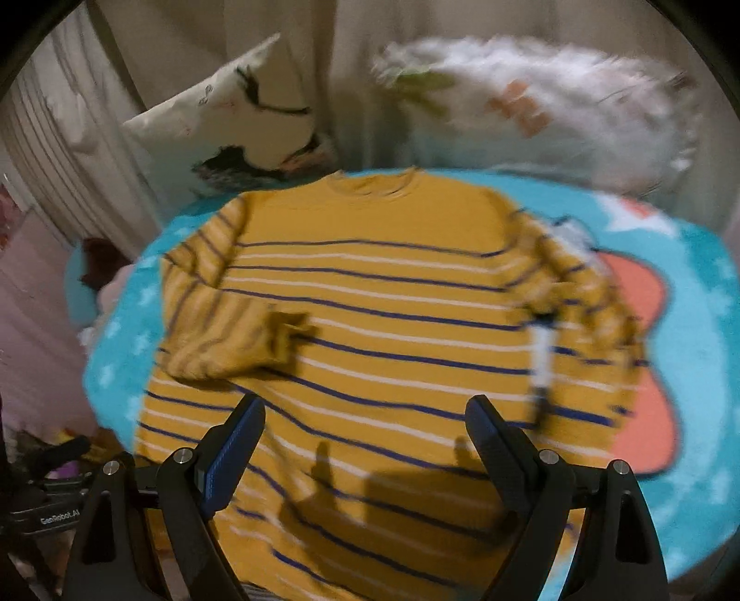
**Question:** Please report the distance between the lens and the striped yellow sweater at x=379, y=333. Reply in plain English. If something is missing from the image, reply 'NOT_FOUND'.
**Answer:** It's roughly 24.3cm from the lens.

